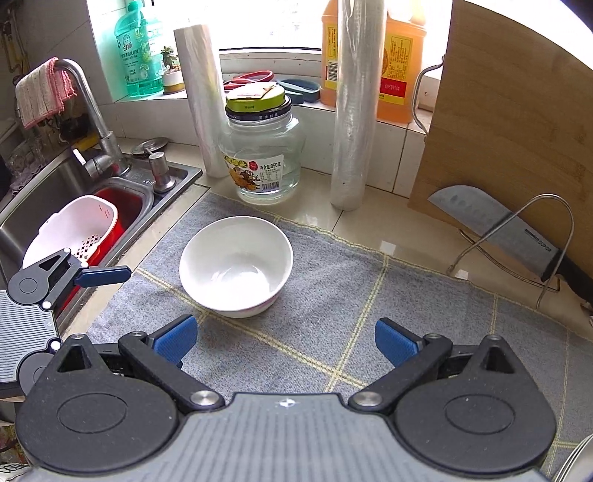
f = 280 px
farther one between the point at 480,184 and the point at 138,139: the point at 138,139
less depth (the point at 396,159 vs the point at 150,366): the point at 150,366
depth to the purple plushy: no purple plushy in this image
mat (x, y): 334,282
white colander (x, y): 70,230
